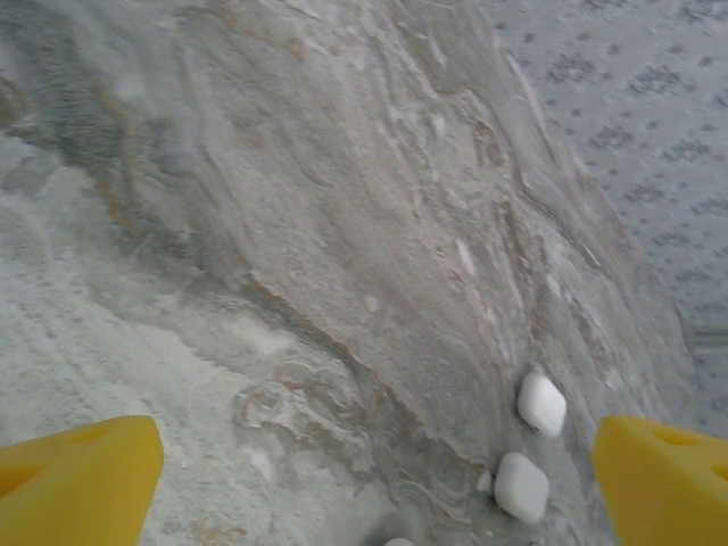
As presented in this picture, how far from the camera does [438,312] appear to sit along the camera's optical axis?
13.28 inches

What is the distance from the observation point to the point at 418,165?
34.4cm

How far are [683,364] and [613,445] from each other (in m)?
0.833

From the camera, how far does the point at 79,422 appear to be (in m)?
0.178

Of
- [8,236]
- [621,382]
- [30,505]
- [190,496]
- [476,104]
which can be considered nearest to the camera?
[30,505]

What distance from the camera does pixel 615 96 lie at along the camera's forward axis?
19.83 inches

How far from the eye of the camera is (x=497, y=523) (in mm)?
352

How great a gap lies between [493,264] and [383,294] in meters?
0.139

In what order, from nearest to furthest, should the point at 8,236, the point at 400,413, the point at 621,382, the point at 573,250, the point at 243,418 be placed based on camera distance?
the point at 8,236, the point at 243,418, the point at 400,413, the point at 573,250, the point at 621,382

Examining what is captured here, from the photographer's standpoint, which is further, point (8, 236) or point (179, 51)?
point (179, 51)

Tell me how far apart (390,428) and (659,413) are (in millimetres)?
545

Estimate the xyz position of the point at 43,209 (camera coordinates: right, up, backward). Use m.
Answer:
(-0.132, 0.026, -0.179)

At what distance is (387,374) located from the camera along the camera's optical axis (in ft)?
0.965

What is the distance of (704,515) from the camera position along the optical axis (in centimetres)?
6.3

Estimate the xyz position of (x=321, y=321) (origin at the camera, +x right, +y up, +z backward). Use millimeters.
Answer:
(-28, -28, -264)

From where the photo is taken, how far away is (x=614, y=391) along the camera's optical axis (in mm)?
542

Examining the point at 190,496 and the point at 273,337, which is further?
the point at 273,337

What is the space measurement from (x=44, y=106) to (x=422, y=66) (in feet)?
0.897

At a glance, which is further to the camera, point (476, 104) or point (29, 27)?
point (476, 104)

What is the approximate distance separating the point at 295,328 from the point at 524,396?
0.233m

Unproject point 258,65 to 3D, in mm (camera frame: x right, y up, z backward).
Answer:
(-65, 121, -258)

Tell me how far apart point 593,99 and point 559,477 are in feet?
1.367

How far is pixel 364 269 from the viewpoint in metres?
0.293
